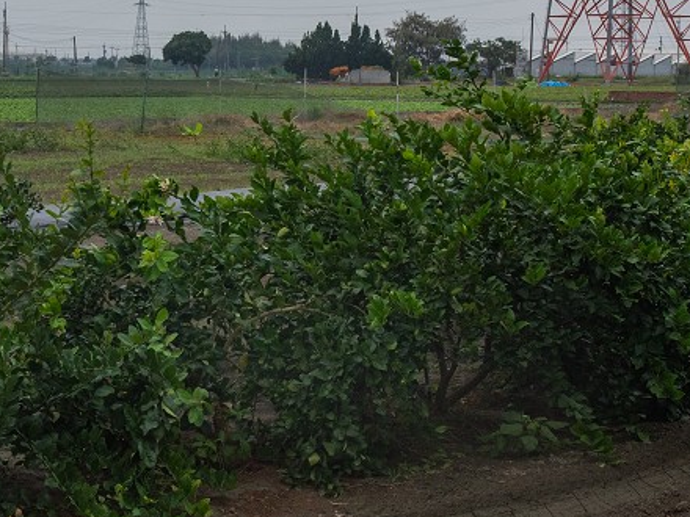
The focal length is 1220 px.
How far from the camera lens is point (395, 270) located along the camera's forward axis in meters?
5.48

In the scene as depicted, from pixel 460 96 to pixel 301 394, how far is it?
6.28 ft

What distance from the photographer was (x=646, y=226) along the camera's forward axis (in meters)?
6.04

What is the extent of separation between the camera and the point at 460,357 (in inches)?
227

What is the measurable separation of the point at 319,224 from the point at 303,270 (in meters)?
0.36

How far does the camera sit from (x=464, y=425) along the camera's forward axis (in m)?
6.00

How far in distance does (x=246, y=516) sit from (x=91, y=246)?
5.40 feet

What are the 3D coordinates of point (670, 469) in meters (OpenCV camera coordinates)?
(1.41, 0.91, 5.65)

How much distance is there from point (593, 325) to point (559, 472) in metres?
0.77

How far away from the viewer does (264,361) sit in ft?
17.4

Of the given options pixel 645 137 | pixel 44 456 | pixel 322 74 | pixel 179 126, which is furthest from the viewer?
pixel 322 74

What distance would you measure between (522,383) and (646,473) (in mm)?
722

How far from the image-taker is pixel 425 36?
6733cm

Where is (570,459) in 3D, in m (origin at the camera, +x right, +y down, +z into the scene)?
(0.98, 0.88, 5.63)

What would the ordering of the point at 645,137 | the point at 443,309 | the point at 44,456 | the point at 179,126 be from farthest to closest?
1. the point at 179,126
2. the point at 645,137
3. the point at 443,309
4. the point at 44,456

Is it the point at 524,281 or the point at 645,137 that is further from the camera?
the point at 645,137

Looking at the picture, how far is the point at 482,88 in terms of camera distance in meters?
6.30

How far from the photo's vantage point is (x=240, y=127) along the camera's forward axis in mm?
27116

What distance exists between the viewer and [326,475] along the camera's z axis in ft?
17.0

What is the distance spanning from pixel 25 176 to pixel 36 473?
43.6 ft

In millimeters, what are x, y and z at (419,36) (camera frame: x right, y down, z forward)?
(4106, -12263, 67475)

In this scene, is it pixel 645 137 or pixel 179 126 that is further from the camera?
pixel 179 126

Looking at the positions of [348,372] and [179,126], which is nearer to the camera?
[348,372]
